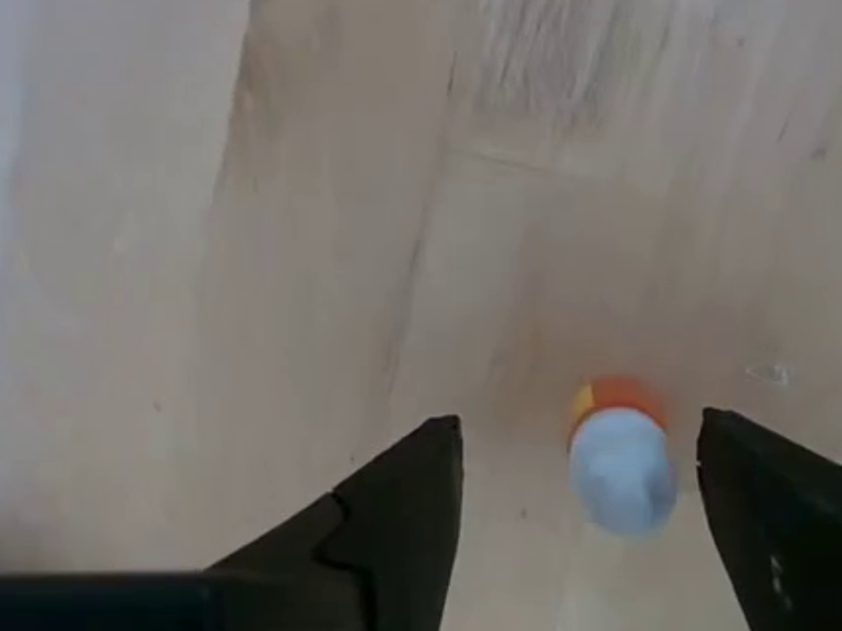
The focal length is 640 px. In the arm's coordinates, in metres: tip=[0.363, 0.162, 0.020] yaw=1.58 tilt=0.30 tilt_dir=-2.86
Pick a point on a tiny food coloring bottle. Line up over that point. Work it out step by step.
Tiny food coloring bottle: at (622, 462)
Going straight down, the gripper lands at: (575, 428)
Offset right in the image ≈ 0.007 m
Offset up in the image ≈ -0.002 m
Image right, in the arm's axes = (cos(yaw), sin(yaw)) = (cos(1.58), sin(1.58)) = (-0.009, 1.000)
Image up, in the arm's axes = (-sin(yaw), cos(yaw)) = (-1.000, -0.009)
Move = offset right × image right + offset up × image up = 0.007 × (-0.009, 1.000) + (-0.002) × (-1.000, -0.009) = (0.002, 0.007) m
Target = tip + move = (0.363, 0.162) + (0.002, 0.007) = (0.365, 0.169) m
Length of the move = √(0.002² + 0.007²) = 0.007 m
Lined up to begin with (within 0.02 m)? 0.007 < 0.02, so yes
